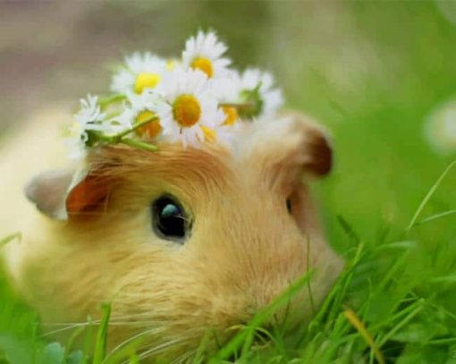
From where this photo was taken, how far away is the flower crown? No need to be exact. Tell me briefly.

Roughly 0.34 m.

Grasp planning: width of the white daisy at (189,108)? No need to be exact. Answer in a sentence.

It measures about 0.02 m.

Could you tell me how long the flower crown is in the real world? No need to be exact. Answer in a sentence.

I'd say 0.05 m.

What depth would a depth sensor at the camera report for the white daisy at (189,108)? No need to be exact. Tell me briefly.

0.34 m from the camera.

